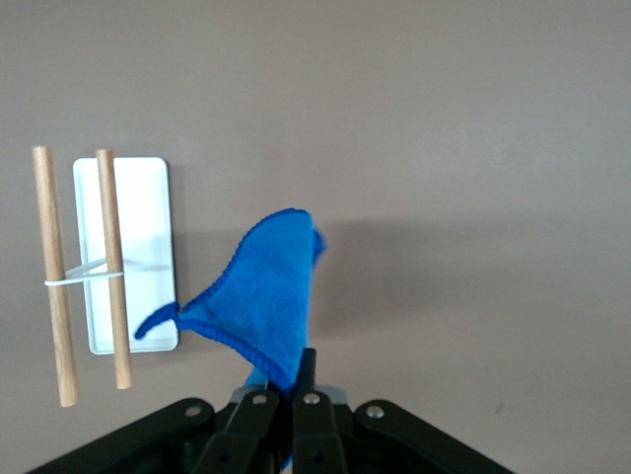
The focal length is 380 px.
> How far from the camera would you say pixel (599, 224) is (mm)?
541 millimetres.
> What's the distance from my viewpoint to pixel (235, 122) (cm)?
47.3 centimetres.
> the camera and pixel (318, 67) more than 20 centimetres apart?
Yes.
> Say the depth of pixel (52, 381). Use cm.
47.8 centimetres.
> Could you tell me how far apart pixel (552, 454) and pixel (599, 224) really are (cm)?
34.8 centimetres.
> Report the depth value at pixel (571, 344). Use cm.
55.4 centimetres.
